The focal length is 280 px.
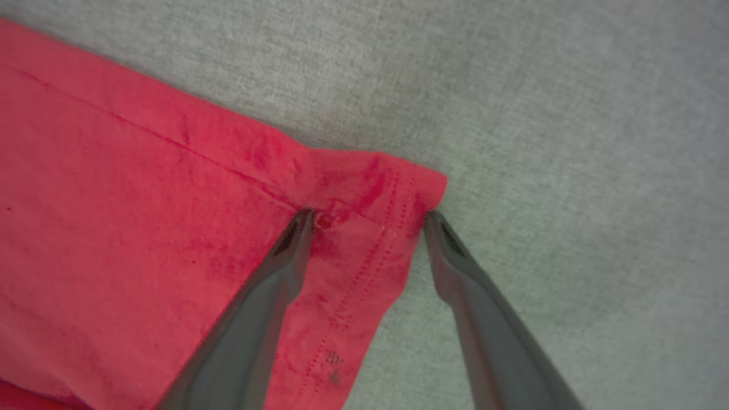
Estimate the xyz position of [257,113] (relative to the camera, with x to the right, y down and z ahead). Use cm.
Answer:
(-3.2, -2.7, 8.6)

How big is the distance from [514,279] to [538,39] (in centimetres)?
8.3

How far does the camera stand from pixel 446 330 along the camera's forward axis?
0.114m

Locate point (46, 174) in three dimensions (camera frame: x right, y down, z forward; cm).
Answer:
(-10.8, -0.9, 9.1)

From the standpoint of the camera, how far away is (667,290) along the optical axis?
0.366 feet

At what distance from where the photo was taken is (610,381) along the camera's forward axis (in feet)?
0.417

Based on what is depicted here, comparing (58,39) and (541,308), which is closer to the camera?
(58,39)

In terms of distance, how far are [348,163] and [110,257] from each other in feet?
0.313

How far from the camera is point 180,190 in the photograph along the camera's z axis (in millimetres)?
95

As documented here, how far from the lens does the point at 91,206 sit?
0.095 meters

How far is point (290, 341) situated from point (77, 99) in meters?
0.110

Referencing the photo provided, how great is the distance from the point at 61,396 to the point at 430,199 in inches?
7.48

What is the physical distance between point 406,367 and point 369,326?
2.9cm

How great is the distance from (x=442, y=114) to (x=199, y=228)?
9.1 centimetres

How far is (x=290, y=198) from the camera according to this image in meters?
0.096

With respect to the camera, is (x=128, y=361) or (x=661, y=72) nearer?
(x=661, y=72)

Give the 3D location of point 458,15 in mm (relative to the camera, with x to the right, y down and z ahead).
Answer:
(28, -55, 81)

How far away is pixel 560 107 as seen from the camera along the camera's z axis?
0.089 m

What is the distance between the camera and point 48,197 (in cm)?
9.3

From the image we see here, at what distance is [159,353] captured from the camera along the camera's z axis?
11.3 centimetres

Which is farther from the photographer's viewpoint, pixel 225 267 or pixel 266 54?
pixel 225 267
